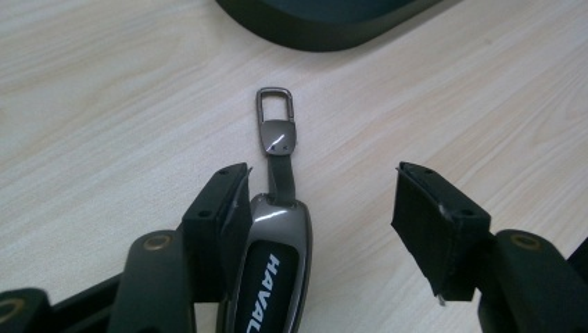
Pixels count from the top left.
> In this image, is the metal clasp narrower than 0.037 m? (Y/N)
Y
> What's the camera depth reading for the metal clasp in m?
0.168 m
